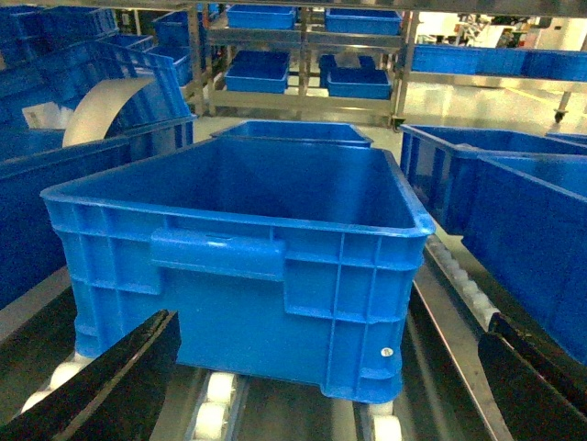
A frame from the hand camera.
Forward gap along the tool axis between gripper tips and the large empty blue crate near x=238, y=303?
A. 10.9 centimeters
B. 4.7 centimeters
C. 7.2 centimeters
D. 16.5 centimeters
D
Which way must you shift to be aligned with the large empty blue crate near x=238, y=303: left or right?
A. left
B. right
A
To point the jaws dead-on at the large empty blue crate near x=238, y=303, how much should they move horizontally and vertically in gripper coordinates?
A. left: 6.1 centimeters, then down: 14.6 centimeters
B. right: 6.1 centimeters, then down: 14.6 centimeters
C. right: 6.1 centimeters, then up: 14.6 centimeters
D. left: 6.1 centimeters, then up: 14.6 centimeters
A
